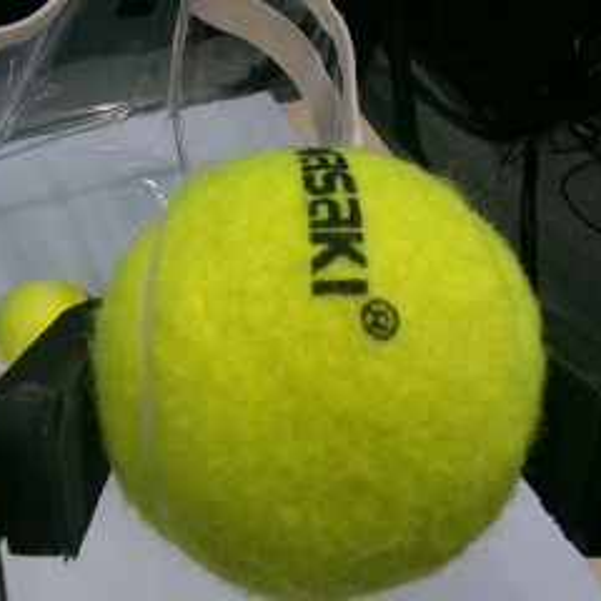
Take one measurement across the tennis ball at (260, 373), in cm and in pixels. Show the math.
Physical span ≈ 5.8 cm
Edges: (96, 373), (544, 373)
Span in pixels = 544 − 96 = 448 px
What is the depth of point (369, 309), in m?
0.062
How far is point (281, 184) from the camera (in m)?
0.073
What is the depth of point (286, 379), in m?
0.061
